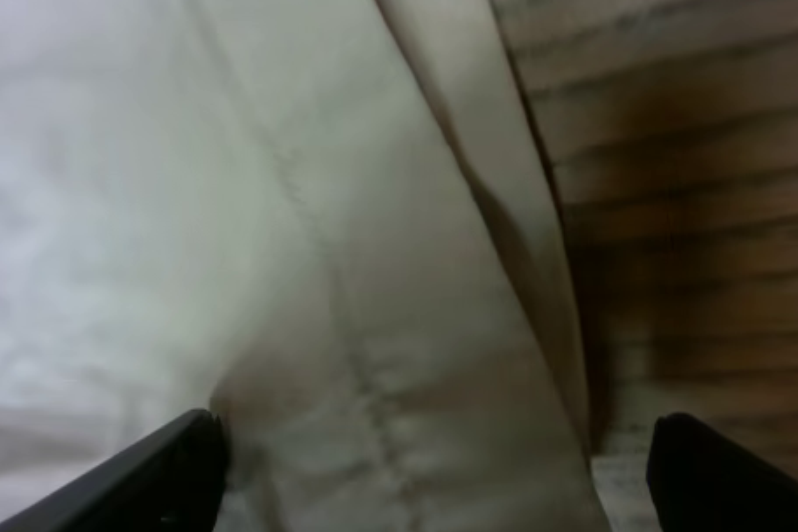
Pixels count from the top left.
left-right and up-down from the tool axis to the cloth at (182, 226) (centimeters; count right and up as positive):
[-6, 2]
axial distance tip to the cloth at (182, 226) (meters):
0.04
